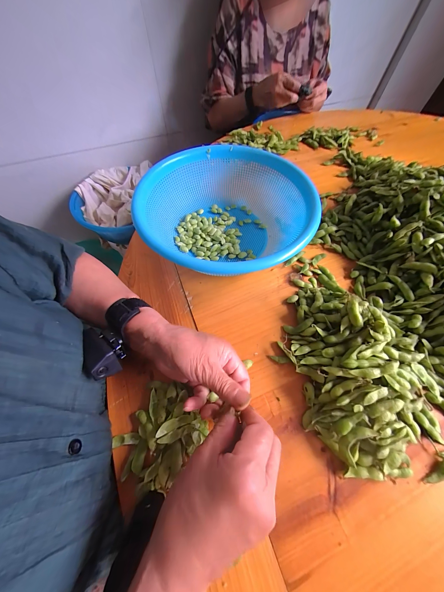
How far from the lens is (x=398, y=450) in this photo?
226mm

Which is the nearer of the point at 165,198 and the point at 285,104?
the point at 165,198

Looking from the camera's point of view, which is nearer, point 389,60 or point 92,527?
point 92,527

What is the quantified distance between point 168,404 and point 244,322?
0.15 meters

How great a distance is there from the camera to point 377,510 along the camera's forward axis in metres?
0.22

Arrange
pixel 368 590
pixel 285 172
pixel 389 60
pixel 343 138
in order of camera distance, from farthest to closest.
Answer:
pixel 389 60, pixel 343 138, pixel 285 172, pixel 368 590

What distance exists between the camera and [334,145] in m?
0.57

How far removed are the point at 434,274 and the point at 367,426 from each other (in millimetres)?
245

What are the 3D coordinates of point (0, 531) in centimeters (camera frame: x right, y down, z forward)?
(-14.6, 15.5, 13.4)

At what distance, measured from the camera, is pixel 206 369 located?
210 mm

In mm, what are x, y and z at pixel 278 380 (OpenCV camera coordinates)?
(77, 116, 277)

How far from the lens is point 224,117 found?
74.7 cm

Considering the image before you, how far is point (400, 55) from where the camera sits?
1.07m

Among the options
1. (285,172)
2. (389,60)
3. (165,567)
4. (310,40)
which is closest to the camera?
(165,567)

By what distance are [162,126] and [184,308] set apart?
37.02 inches

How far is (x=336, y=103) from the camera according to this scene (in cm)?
99.8

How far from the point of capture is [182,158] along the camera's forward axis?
370 mm

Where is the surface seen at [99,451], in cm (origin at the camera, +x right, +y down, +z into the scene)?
(-12.6, 15.9, 20.8)

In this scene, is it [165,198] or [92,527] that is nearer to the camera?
[92,527]

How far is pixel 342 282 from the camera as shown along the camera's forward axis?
1.164ft

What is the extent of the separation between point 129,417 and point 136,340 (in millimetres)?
103

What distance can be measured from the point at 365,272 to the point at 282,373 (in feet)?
0.77

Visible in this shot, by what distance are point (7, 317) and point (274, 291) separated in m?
0.32
